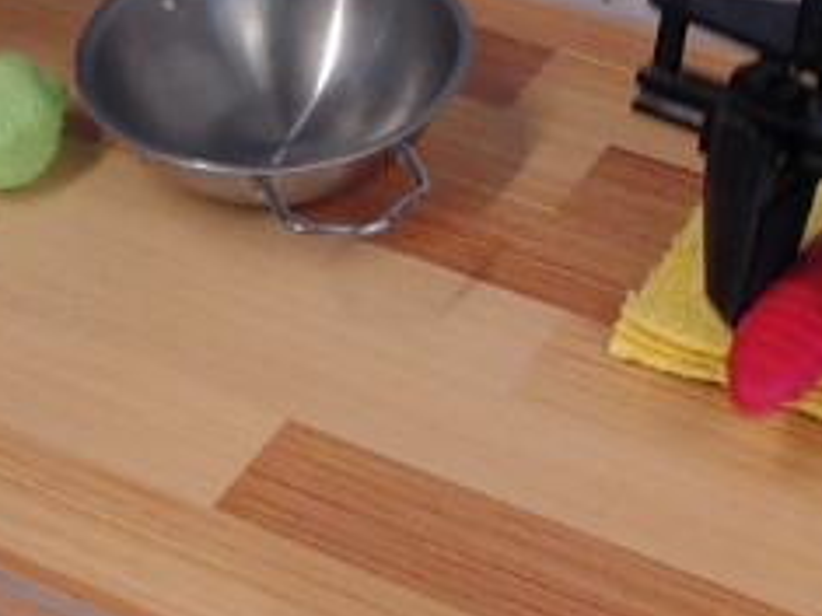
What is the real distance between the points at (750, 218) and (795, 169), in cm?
2.0
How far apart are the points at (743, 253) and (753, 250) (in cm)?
0.4
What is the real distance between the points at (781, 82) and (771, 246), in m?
0.039
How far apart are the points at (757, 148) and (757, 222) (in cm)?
1.8
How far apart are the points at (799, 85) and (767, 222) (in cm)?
3.0
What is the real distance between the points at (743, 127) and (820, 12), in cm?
3.0
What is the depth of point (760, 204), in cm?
44.8
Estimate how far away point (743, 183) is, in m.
0.444
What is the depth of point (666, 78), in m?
0.454
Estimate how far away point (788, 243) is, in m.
0.474
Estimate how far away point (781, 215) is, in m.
0.462
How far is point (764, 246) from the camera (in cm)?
46.0
